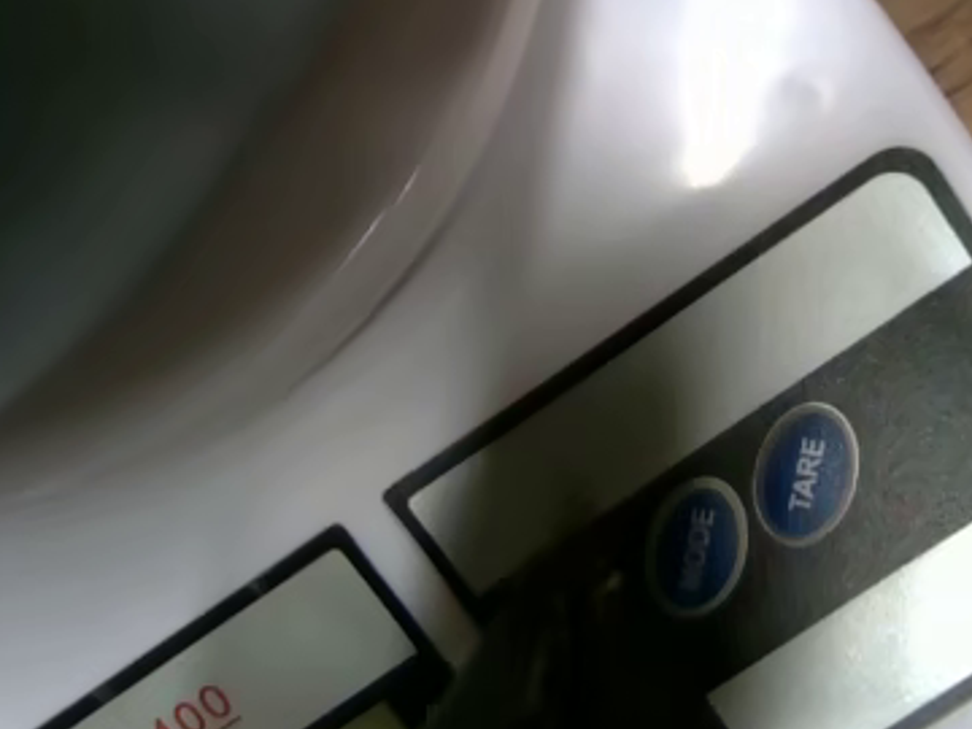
Question: Toward the scale located at (727, 373), how far does the tare button located at (805, 468) need to go in each camera direction: left/right, up/down, forward/back? Measure in centimeters. Count right and up and forward as positive.
Answer: [-0.9, 1.0, -0.1]

Question: Is the width of the tare button larger than 3 cm? Reply YES or NO.
Answer: NO

